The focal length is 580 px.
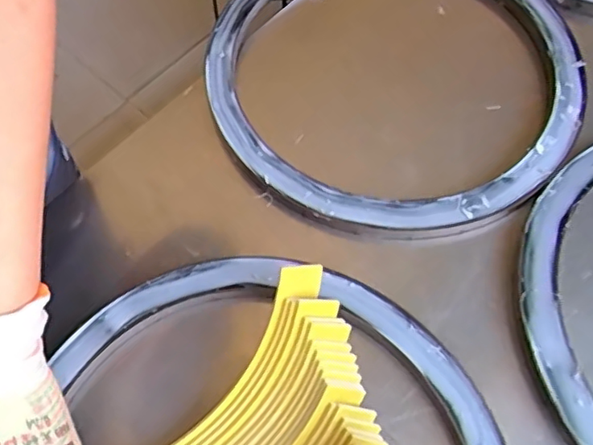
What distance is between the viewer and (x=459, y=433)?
16.00 inches

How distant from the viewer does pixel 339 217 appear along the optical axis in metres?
0.472

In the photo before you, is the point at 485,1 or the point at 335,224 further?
the point at 485,1

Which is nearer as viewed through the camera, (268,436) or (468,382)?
(268,436)

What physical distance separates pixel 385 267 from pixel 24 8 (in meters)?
0.323

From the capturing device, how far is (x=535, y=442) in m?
0.418

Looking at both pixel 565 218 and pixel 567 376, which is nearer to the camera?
pixel 567 376

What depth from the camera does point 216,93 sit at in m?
0.514

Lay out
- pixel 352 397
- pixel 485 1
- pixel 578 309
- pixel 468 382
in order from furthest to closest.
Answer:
1. pixel 485 1
2. pixel 578 309
3. pixel 468 382
4. pixel 352 397

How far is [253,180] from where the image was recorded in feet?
1.632

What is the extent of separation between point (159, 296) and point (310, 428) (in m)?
0.149

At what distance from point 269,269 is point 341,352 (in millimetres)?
94

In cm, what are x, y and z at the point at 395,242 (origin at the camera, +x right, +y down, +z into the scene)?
(7.8, 1.5, 47.7)

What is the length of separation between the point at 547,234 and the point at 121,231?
350mm

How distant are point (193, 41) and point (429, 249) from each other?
1.449 metres

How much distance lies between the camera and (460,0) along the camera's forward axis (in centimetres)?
60.1

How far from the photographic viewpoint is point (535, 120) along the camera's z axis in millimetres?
516

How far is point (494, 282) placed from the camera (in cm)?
45.8

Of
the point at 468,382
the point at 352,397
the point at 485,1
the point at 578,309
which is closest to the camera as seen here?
the point at 352,397

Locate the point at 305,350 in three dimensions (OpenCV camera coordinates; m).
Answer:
(0.004, 0.078, 0.369)

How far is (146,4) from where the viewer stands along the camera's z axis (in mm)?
1733

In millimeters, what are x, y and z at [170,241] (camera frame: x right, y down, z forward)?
(-103, 15, 469)

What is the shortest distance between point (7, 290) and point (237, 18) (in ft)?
1.194
